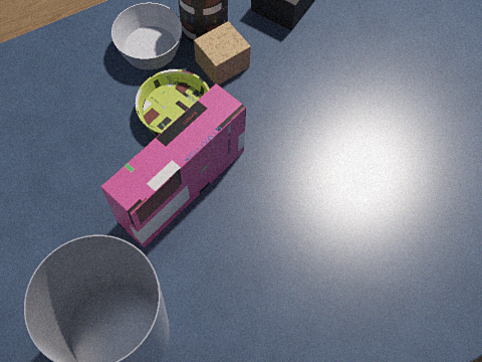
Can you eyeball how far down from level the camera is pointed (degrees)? 65 degrees.
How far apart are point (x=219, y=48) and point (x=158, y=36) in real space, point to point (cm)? 12.4 cm.
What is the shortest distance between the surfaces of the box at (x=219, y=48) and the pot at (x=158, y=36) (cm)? 2.2 cm.
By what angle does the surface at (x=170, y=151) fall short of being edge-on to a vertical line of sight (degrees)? 90 degrees.
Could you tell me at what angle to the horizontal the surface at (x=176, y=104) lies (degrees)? 0 degrees.
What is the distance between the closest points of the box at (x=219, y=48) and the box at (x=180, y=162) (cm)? 7.6 cm.
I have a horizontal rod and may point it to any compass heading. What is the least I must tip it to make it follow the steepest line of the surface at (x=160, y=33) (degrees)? 1 degree.
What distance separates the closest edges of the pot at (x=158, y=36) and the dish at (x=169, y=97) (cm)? 1.9 cm.
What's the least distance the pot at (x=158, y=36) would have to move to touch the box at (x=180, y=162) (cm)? 12.8 cm.
